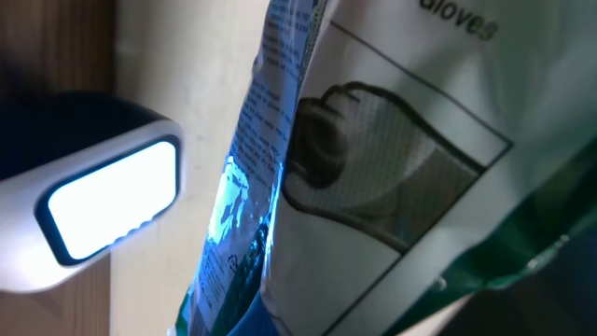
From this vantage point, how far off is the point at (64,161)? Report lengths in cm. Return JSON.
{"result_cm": 14.5}

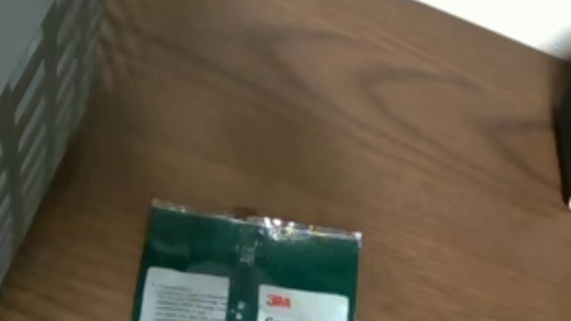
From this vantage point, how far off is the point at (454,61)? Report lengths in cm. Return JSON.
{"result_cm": 55.6}

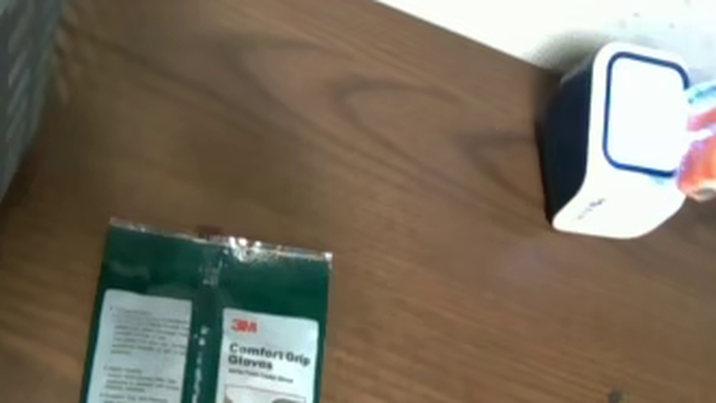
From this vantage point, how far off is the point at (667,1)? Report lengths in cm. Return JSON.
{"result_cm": 54.4}

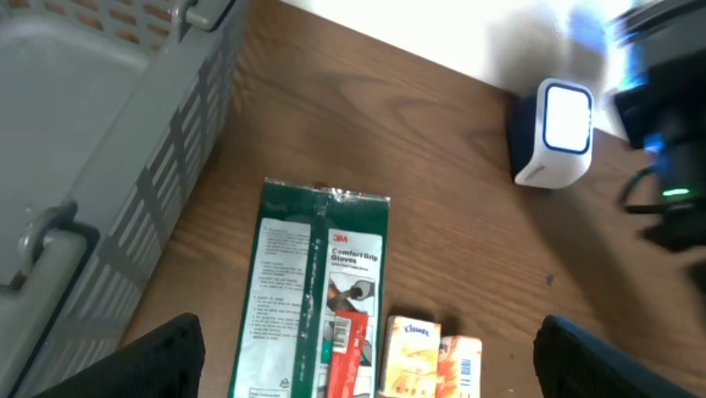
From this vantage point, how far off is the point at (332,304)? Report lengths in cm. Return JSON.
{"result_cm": 39.5}

